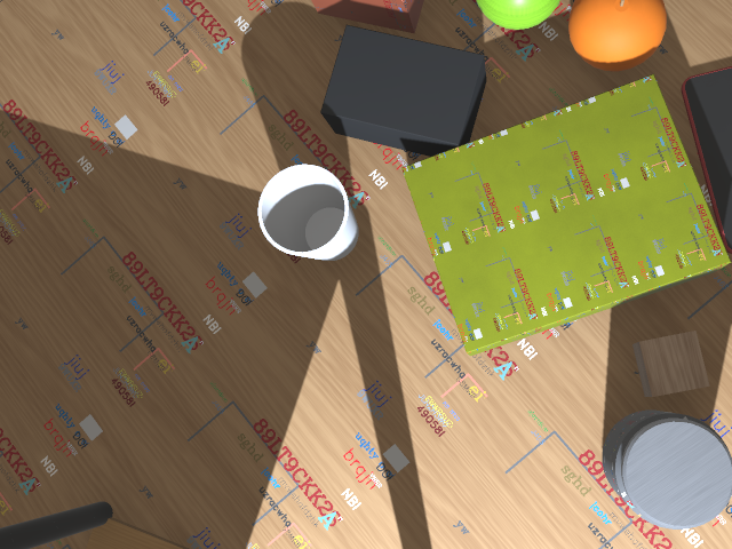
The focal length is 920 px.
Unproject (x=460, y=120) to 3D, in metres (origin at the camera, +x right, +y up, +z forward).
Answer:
(0.076, 0.124, 0.746)

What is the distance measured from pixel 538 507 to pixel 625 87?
13.66 inches

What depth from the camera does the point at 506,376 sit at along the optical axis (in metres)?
0.78

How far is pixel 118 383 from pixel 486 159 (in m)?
0.39

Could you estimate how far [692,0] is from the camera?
0.79 m

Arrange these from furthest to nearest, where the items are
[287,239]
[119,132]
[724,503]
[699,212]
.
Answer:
[119,132] → [287,239] → [699,212] → [724,503]

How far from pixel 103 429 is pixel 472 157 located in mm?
408

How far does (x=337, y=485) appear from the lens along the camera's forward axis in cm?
79.2

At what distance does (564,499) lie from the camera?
760 millimetres

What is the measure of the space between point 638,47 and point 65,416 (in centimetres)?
59.0

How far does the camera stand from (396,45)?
76.2 centimetres

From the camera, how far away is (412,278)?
803 mm

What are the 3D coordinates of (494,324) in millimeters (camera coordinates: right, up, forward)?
(101, -39, 723)

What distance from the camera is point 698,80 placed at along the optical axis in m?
0.78

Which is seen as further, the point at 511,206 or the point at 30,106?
the point at 30,106

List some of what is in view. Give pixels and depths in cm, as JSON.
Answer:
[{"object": "box", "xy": [404, 92], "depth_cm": 75.6}, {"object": "cup", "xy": [308, 214], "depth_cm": 81.3}, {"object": "block", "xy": [670, 364], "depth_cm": 71.7}, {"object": "jar", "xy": [668, 468], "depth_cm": 62.5}]

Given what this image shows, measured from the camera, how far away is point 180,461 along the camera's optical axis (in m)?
0.82

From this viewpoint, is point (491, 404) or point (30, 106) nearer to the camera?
point (491, 404)
